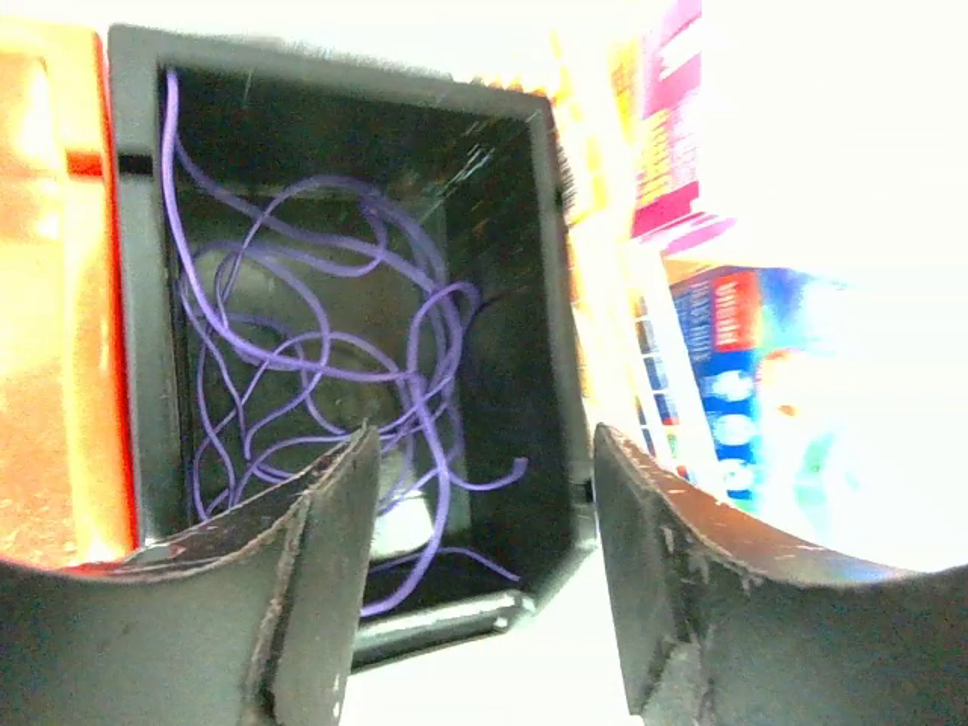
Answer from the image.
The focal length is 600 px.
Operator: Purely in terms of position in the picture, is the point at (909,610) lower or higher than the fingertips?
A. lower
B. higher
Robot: A
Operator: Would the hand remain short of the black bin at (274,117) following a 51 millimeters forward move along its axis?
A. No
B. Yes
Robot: B
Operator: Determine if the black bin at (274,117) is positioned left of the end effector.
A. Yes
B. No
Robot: A
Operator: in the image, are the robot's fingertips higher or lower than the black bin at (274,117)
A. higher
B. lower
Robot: B
